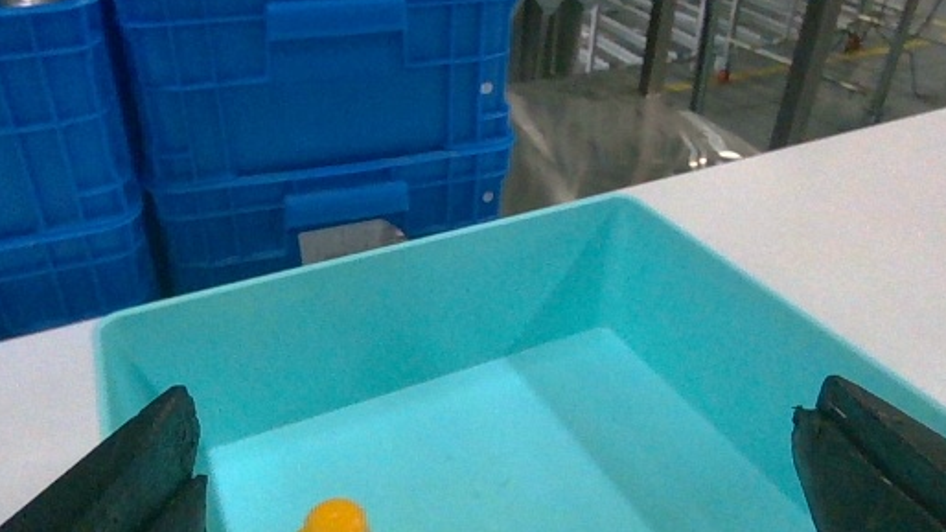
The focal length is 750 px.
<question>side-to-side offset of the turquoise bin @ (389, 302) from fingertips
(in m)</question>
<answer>Left: 0.037 metres</answer>
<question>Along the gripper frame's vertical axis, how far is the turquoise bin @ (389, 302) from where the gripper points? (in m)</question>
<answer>Down: 0.180 metres</answer>
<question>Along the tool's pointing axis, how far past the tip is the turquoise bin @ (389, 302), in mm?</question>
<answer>About 267 millimetres</answer>
